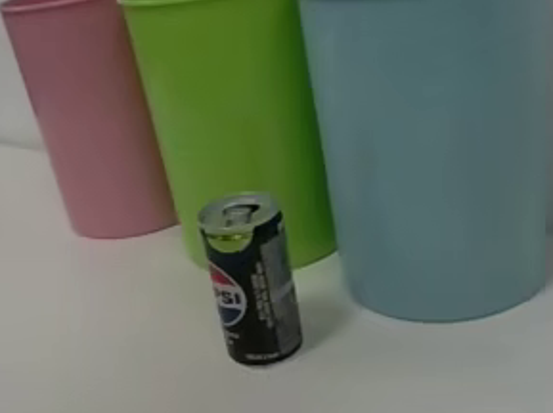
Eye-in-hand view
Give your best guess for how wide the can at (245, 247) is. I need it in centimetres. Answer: I'd say 4.9 cm.
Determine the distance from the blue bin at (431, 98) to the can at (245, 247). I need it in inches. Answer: roughly 5.5 in
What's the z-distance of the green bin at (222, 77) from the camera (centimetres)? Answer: 53.7 cm or so.
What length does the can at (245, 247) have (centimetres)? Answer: I'd put the can at (245, 247) at 11.0 cm.
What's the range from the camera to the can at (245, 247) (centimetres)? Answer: Close to 45.0 cm.
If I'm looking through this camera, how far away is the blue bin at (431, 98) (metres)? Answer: Maybe 0.437 m.
